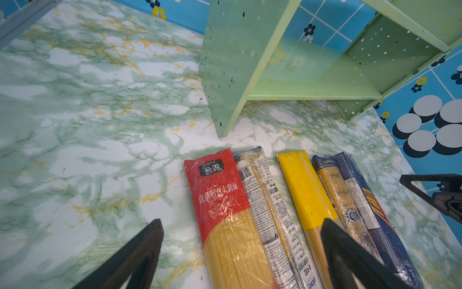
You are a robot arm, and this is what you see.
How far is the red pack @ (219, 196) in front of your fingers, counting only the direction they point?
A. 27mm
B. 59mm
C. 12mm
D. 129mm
D
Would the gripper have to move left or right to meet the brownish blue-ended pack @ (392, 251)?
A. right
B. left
A
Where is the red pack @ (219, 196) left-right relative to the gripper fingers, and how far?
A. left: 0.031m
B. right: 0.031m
A
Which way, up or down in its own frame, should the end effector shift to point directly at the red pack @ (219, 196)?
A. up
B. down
B
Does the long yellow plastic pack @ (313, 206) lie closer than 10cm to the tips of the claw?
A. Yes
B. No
B
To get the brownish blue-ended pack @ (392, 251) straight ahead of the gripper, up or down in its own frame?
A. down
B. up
A
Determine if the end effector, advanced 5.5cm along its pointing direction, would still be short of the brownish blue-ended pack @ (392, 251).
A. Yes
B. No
A
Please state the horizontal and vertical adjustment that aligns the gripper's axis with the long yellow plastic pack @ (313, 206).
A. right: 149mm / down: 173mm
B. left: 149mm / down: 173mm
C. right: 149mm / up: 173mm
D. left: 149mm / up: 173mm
A
